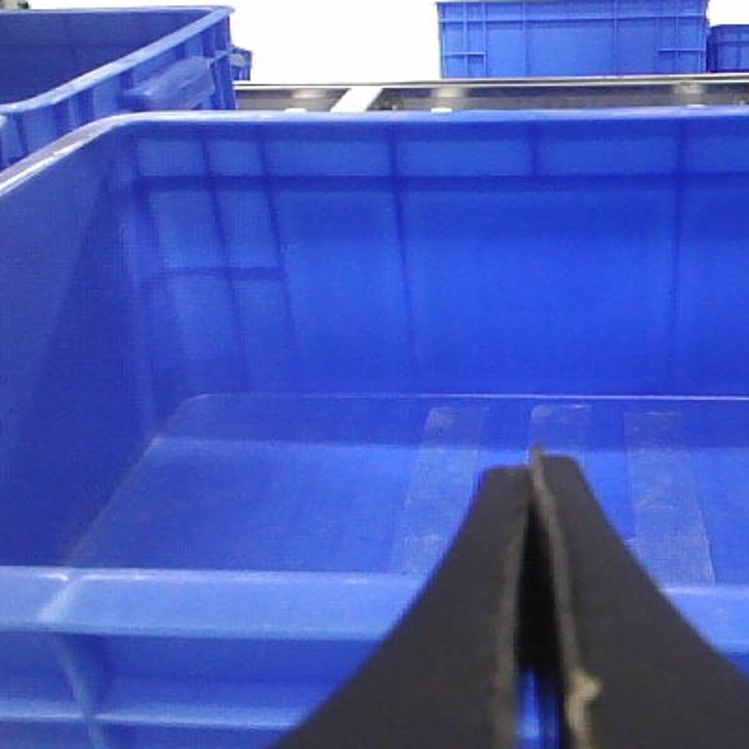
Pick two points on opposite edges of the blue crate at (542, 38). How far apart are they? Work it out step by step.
Real size: about 42.1 cm
Edge pixels: (442, 40), (705, 34)
Apparent size = sqrt((705 - 442)^2 + (40 - 34)^2) = 263 px
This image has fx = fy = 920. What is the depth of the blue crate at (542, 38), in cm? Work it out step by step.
Distance = focal length * real size / apparent size = 920 * 42.1 / 263 = 147.3 cm
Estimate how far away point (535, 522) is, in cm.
9.7
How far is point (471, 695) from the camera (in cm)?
6.7
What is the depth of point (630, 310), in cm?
47.6
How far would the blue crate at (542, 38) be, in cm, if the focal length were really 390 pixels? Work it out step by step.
Distance = focal length * real size / apparent size = 390 * 42.1 / 263 = 62.4 cm
